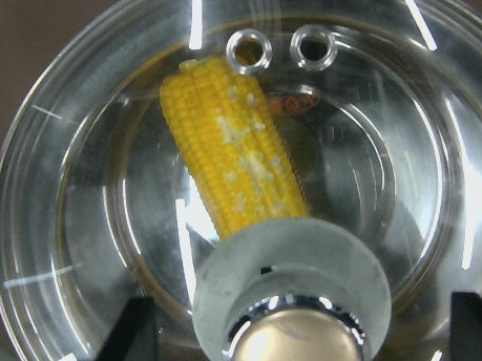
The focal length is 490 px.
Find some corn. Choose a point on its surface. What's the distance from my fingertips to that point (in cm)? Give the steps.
Where the fingertips would meet: pixel (299, 304), depth ≈ 16.0 cm
Corn: pixel (217, 118), depth ≈ 23.4 cm
Ahead = object depth - fingertip depth = 23.4 - 16.0 = 7.4 cm
Right of the fingertips ≈ -3.4 cm
Down from the fingertips ≈ -6.3 cm
Straight-line distance = sqrt(ahead^2 + right^2 + down^2) = sqrt(7.4^2 + (-3.4)^2 + (-6.3)^2) = 10.3 cm
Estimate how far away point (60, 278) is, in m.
0.222
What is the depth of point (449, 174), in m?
0.278
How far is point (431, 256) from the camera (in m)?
0.291
